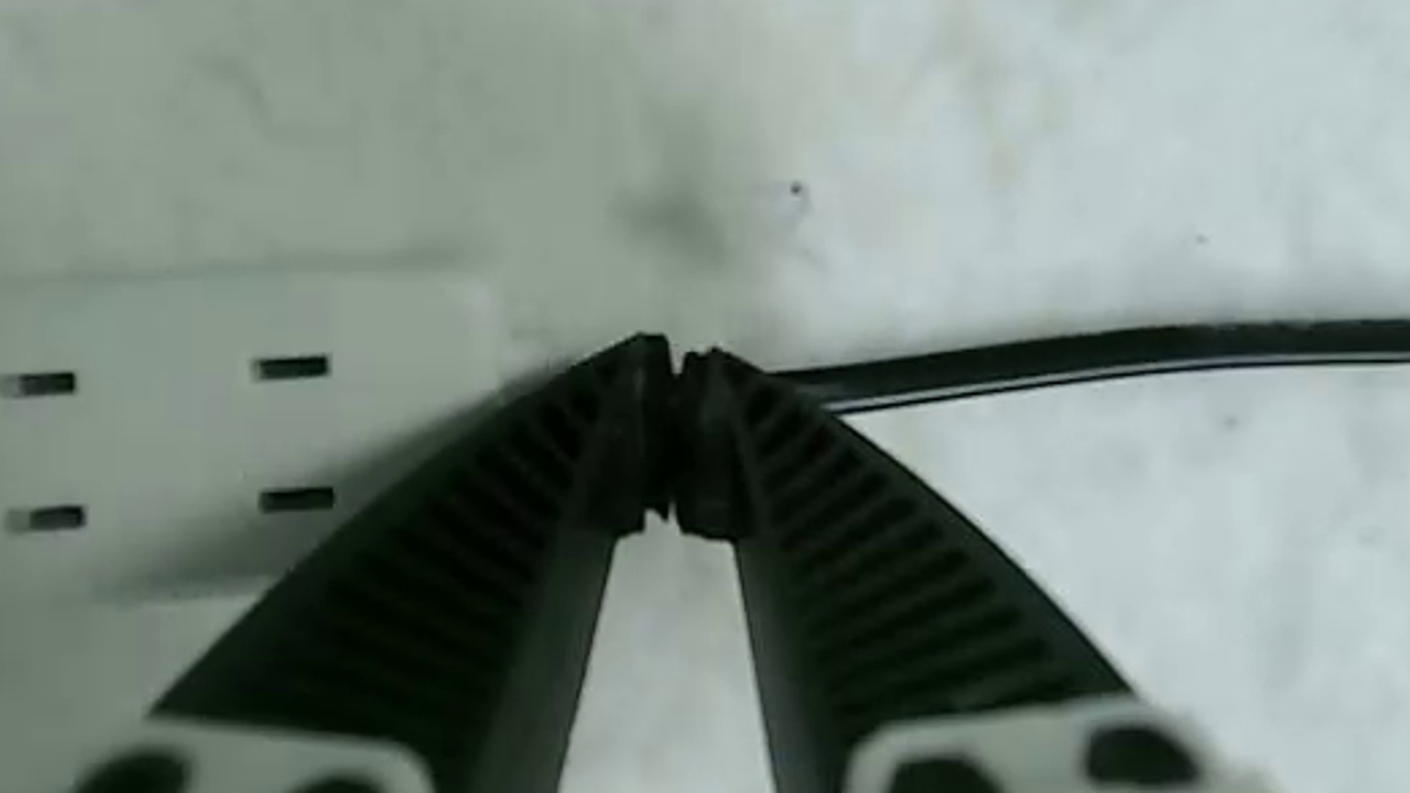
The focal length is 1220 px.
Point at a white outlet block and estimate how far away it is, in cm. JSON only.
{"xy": [212, 426], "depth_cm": 12.6}
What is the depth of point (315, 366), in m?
0.126
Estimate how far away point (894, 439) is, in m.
0.128
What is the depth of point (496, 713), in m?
0.084
